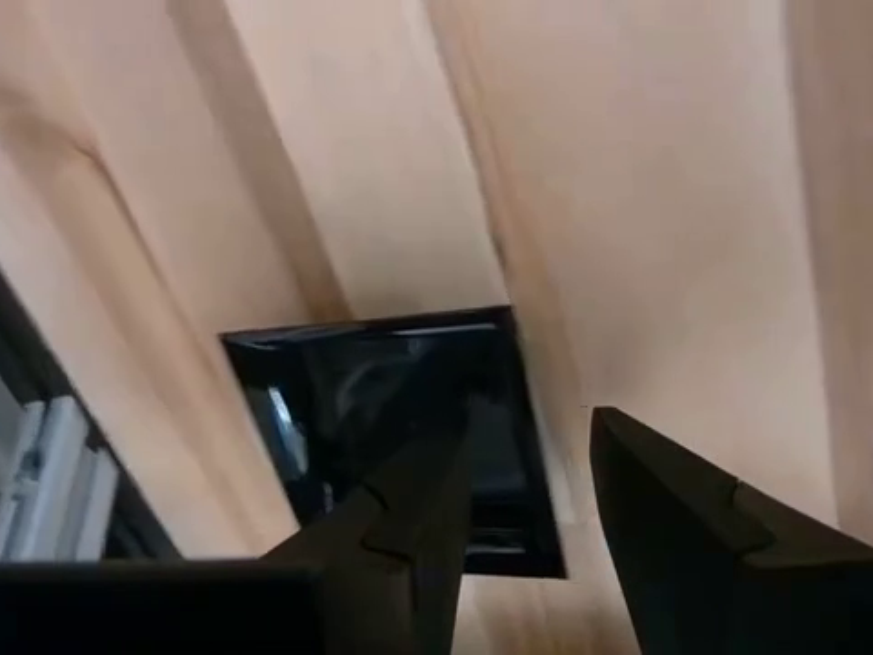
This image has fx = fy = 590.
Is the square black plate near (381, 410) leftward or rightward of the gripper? left
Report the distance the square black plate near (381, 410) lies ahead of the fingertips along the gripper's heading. 13 mm
